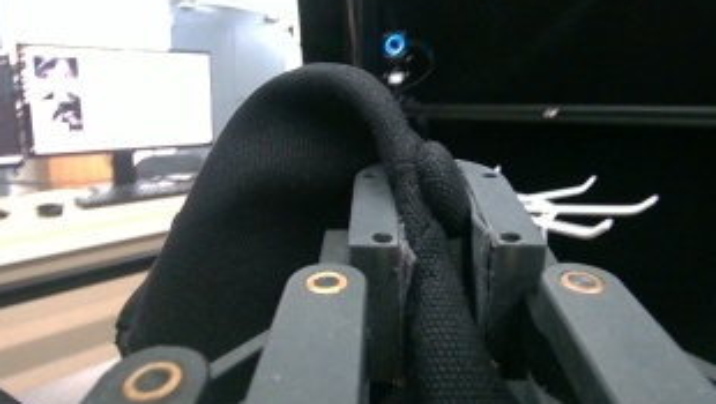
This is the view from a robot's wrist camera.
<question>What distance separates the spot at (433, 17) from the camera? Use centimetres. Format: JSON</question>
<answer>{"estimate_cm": 143.3}</answer>
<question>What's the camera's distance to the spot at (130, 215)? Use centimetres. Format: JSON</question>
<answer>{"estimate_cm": 149.7}</answer>
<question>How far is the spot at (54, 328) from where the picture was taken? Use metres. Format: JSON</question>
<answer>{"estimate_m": 1.350}</answer>
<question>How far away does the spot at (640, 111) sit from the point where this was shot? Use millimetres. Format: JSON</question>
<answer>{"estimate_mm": 1095}</answer>
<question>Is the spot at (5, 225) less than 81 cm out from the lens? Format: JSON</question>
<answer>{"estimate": false}</answer>
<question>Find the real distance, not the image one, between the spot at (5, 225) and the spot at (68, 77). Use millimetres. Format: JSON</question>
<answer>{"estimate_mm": 527}</answer>
